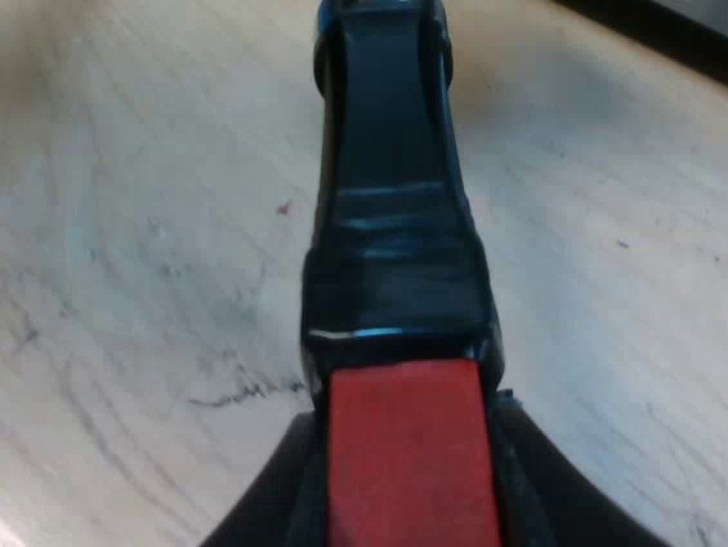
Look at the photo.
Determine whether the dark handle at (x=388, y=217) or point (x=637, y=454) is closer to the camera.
The dark handle at (x=388, y=217) is nearer the lens.
